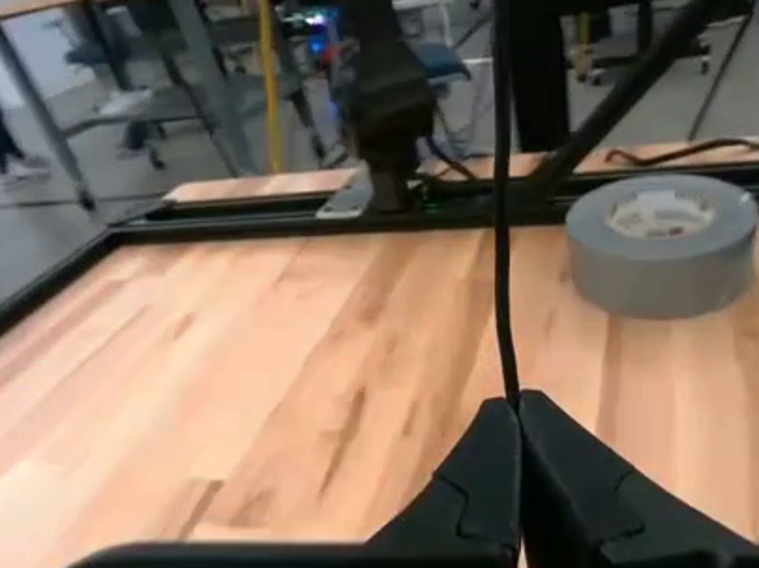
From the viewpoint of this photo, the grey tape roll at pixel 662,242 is 17.0 in away.
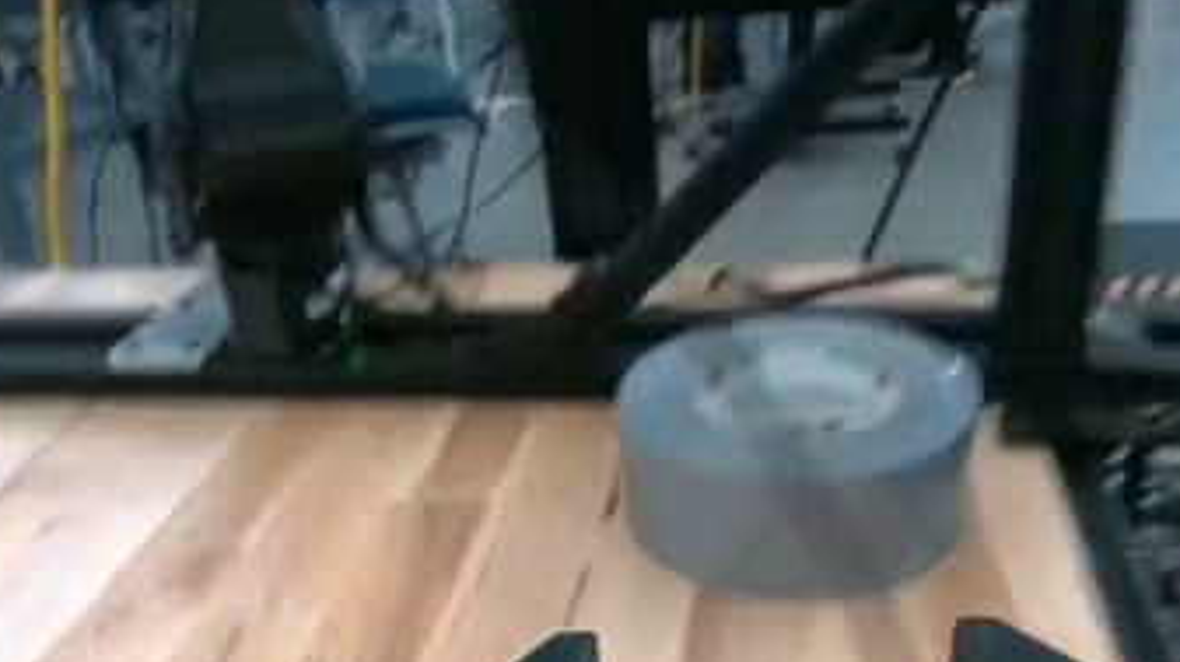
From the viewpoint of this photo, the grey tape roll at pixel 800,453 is 15.9 in away.
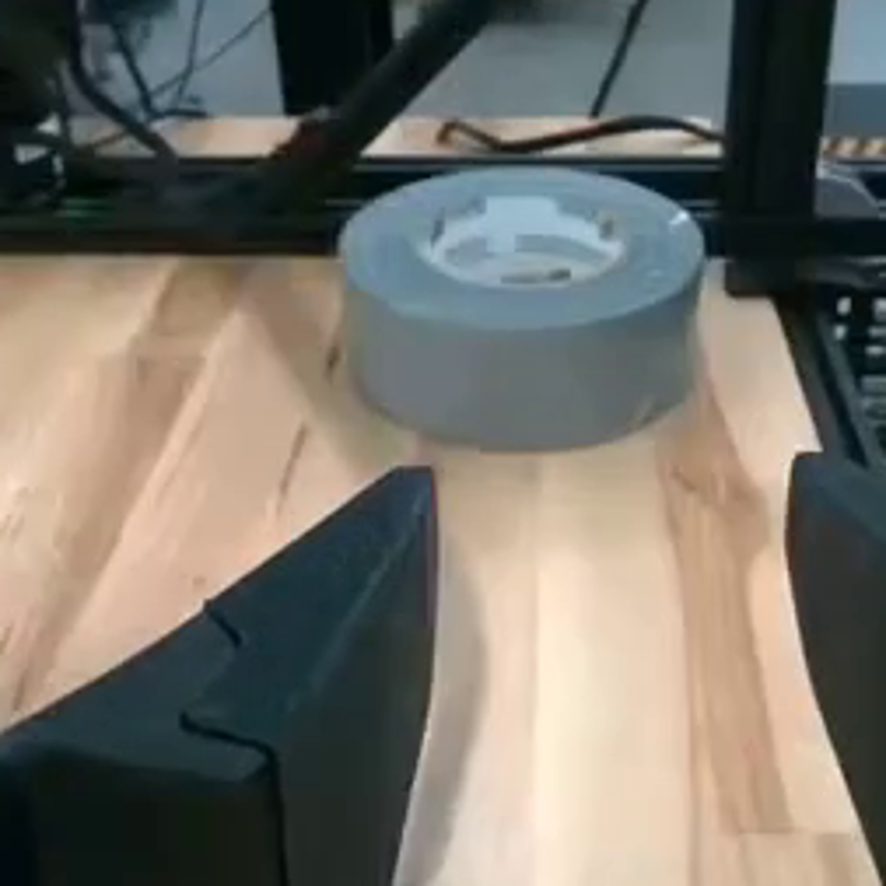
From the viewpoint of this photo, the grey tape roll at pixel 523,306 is 15.6 in away.
